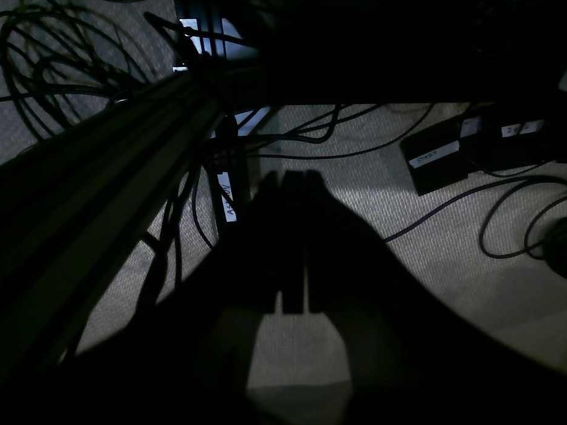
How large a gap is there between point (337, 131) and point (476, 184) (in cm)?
30.7

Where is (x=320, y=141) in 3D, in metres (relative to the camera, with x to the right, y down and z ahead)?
(0.072, -0.134, 0.629)

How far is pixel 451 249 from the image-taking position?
0.722 metres

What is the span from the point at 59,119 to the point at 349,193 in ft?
1.841

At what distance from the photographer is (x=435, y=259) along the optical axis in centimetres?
73.7

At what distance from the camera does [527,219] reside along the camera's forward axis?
0.675 meters

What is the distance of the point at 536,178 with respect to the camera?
0.626 m

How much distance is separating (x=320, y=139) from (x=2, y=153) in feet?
2.007

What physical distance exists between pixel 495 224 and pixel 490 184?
10.2 cm

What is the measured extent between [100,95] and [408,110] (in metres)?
0.552

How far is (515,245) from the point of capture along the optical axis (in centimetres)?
70.7

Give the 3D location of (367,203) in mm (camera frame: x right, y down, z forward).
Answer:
(177, -18, 688)

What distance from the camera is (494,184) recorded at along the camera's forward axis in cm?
64.0

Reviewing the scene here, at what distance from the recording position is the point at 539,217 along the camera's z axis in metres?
0.670

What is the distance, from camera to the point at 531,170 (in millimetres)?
620

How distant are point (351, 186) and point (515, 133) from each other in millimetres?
308

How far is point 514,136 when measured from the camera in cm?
54.3

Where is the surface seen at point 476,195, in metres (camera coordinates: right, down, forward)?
(0.401, -0.036, 0.657)
